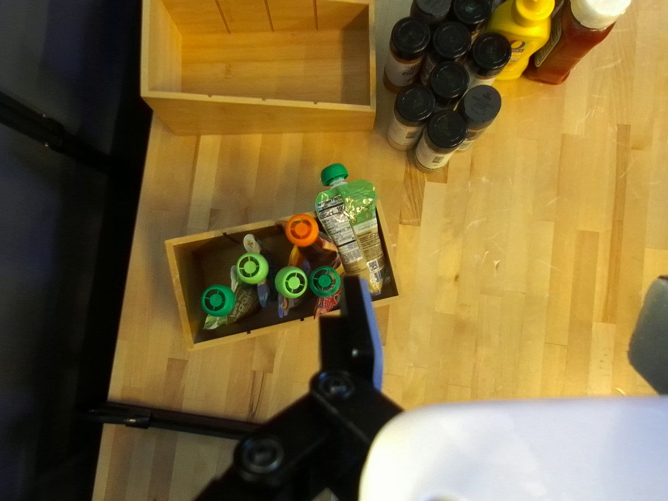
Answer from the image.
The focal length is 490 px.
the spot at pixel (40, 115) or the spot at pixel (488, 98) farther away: the spot at pixel (40, 115)
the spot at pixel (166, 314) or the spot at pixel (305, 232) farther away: the spot at pixel (166, 314)
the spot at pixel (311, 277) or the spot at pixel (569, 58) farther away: the spot at pixel (569, 58)
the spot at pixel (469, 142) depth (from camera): 659 millimeters
